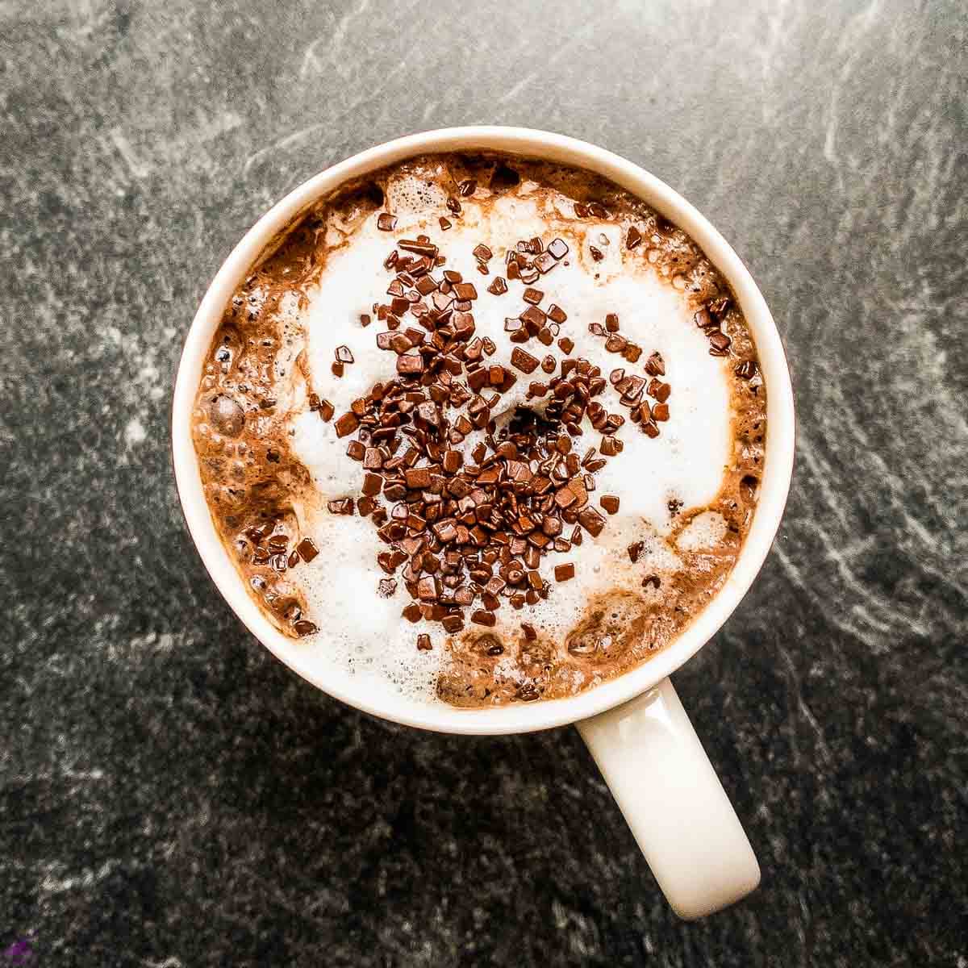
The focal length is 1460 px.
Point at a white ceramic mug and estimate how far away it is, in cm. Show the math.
Pixel: (624, 702)
Edge pixels: (352, 161), (723, 905)
Size in pixels = √((723 - 352)² + (905 - 161)²) = 831 px
True size ≈ 11.5 cm
Depth = focal length · true size / size in pixels = 1460 · 11.5 / 831 = 20.2 cm
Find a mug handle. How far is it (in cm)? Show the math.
Pixel: (673, 803)
Edge pixels: (623, 703), (726, 905)
Size in pixels = √((726 - 623)² + (905 - 703)²) = 227 px
True size ≈ 3.1 cm
Depth = focal length · true size / size in pixels = 1460 · 3.1 / 227 = 19.9 cm
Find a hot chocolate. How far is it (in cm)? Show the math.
Pixel: (484, 429)
Edge pixels: (198, 410), (763, 448)
Size in pixels = √((763 - 198)² + (448 - 410)²) = 566 px
True size ≈ 8.1 cm
Depth = focal length · true size / size in pixels = 1460 · 8.1 / 566 = 20.9 cm
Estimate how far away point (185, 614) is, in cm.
24.9
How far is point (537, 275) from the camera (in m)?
0.207
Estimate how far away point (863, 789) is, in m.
0.255
